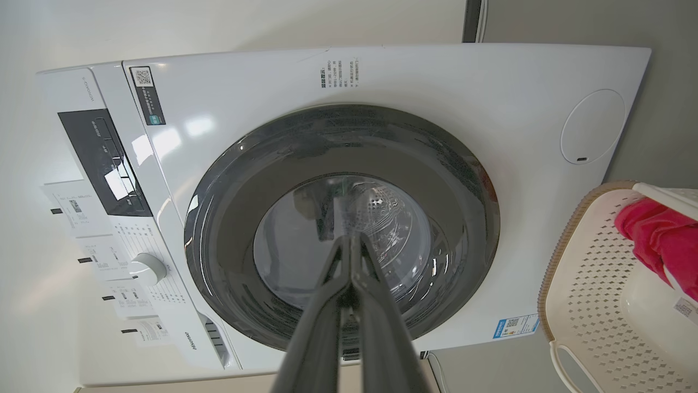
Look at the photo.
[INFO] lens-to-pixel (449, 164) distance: 315 mm
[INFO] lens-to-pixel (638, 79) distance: 314 mm
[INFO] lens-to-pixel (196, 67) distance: 292 mm
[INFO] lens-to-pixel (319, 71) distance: 298 mm
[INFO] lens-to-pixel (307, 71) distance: 298 mm
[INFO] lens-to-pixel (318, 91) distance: 308 mm
